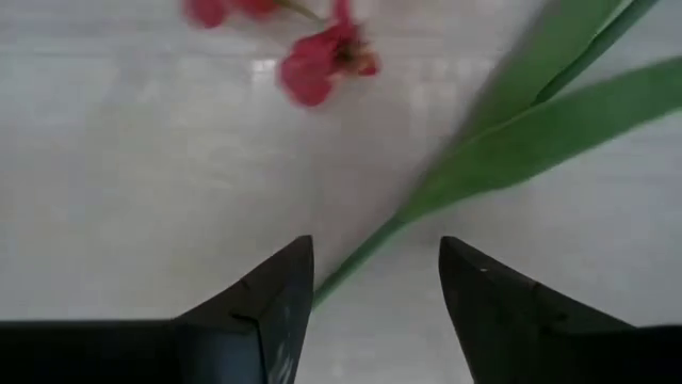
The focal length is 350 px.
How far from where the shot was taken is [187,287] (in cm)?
12.3

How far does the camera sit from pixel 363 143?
11.1 centimetres

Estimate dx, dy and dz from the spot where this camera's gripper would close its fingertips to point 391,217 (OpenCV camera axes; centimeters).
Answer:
(0.5, -1.1, 0.7)

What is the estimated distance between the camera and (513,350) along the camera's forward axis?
6.6 cm

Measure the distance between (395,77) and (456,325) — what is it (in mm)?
74

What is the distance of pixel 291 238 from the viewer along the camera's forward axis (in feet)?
0.390

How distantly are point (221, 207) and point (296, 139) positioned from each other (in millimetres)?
35

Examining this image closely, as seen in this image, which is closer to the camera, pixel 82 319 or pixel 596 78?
pixel 596 78

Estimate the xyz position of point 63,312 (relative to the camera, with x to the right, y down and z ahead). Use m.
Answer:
(-0.105, 0.044, 0.127)

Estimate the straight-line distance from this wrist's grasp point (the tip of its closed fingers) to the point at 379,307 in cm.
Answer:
2.6

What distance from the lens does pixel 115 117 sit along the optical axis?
4.39 inches

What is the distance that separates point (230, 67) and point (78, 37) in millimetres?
49

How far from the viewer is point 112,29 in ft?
0.347

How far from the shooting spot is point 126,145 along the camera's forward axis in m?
0.113

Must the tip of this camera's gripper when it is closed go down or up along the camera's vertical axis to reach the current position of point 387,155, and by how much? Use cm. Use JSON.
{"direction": "up", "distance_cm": 3.1}

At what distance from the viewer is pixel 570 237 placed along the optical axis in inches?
4.55

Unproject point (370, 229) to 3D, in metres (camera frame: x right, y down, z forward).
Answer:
(0.009, 0.012, 0.117)

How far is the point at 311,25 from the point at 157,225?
3.33 inches

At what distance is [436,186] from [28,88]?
0.448ft

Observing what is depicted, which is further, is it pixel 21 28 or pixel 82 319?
pixel 82 319

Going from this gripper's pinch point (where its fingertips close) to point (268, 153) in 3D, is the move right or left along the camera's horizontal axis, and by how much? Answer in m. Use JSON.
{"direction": "left", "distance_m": 0.036}

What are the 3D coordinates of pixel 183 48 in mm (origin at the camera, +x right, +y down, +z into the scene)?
(-50, -45, 107)

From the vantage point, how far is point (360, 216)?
0.381ft
